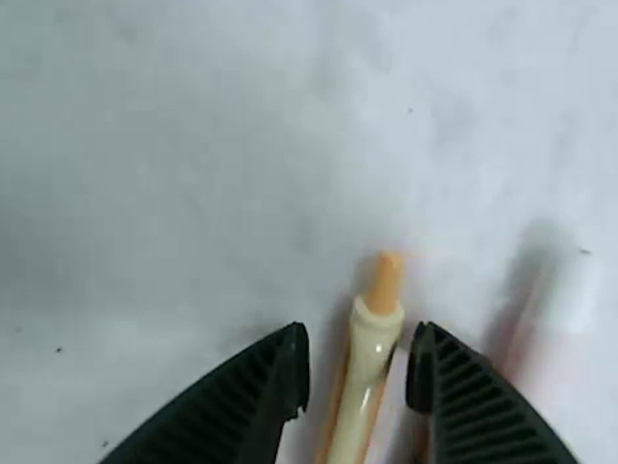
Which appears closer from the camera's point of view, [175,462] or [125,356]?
[175,462]

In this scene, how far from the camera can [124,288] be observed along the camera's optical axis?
0.132 metres

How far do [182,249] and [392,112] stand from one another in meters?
0.053

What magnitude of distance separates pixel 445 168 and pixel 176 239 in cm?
5.9

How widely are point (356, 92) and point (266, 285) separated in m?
0.046

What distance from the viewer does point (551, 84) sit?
4.69 inches

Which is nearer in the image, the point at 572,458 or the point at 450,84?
the point at 572,458

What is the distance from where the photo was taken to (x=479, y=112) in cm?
12.1

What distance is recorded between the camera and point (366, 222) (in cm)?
12.7

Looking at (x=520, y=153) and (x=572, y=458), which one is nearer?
(x=572, y=458)

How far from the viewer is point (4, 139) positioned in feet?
0.410

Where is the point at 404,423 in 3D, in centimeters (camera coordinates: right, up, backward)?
(2.3, -4.7, -14.4)

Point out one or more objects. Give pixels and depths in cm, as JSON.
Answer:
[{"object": "pen", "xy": [347, 454], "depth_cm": 13.7}]

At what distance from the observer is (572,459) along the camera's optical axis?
87 millimetres

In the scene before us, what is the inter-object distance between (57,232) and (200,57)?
0.048 meters

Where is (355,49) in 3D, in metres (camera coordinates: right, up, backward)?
(0.009, 0.036, -0.119)

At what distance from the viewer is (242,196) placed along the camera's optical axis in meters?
0.126

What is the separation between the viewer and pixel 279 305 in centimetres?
13.2
